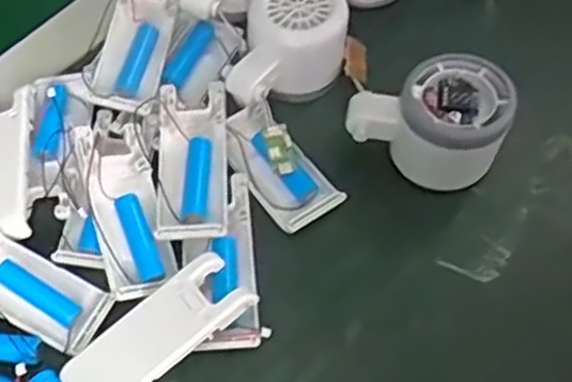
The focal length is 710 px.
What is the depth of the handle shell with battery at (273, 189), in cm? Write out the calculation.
Edge pixels: (231, 115), (318, 219)
True size: about 7.9 cm
Size in pixels = sqrt((318 - 231)^2 + (219 - 115)^2) = 136 px
Distance from the camera = focal length * true size / size in pixels = 710 * 7.9 / 136 = 41.2 cm
